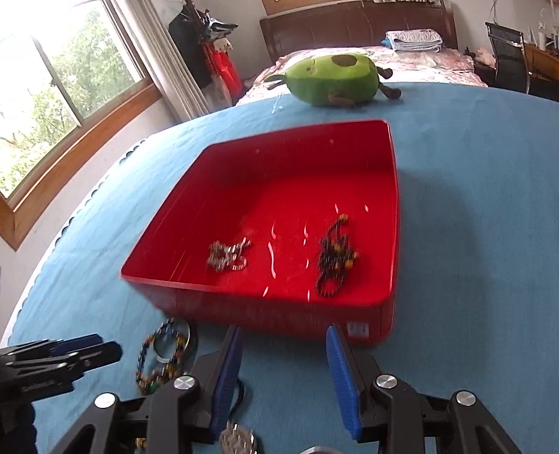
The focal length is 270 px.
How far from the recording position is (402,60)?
1.632 metres

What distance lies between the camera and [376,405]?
0.212 feet

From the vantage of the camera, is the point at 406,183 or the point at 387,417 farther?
the point at 406,183

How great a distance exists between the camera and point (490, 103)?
37.6 centimetres

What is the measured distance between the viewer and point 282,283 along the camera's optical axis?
251mm

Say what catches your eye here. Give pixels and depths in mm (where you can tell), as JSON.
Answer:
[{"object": "silver chain", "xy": [228, 256]}, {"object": "red tray", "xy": [395, 225], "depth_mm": 174}, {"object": "green avocado plush", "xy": [328, 78], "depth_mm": 449}, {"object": "colourful bead bracelet", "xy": [164, 358]}]

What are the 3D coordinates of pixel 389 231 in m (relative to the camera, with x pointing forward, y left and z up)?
(0.255, -0.108, -0.003)

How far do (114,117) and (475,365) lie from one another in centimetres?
195.8

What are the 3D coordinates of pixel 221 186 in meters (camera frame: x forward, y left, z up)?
(0.401, 0.087, 0.061)

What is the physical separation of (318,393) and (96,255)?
1.453ft

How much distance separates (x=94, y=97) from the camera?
136.0 centimetres

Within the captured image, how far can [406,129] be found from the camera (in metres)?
0.373

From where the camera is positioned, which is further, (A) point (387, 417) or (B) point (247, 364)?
(B) point (247, 364)

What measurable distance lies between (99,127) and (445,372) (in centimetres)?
186.9

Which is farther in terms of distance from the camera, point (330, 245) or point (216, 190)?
point (216, 190)

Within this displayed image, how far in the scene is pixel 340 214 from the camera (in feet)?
0.956

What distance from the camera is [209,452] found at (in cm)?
15.7

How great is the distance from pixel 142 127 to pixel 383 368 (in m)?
1.976
